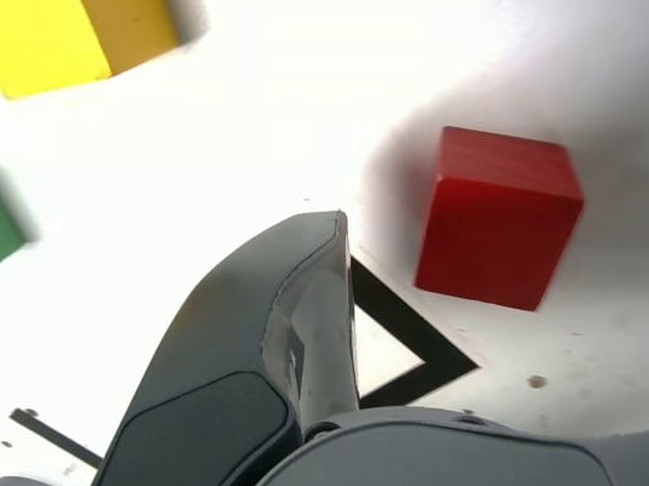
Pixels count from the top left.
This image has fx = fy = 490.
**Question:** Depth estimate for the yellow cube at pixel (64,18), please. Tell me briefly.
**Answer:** The depth is 5.1 inches.

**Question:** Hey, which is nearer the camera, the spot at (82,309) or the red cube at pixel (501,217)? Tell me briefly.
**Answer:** Should be the red cube at pixel (501,217).

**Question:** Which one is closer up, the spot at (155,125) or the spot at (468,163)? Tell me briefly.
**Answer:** The spot at (468,163) is in front.

